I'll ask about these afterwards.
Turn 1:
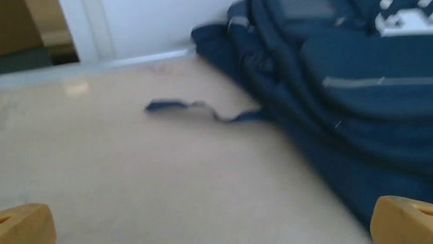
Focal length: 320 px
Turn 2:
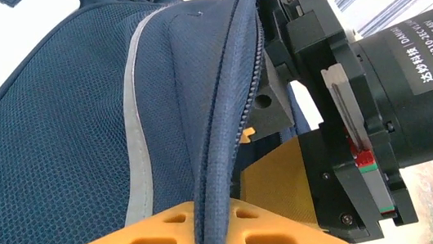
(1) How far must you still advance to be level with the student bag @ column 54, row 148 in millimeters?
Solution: 58 mm
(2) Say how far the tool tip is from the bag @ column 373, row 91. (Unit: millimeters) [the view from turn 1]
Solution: 277 mm
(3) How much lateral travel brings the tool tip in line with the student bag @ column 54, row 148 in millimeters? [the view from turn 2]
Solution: left by 75 mm
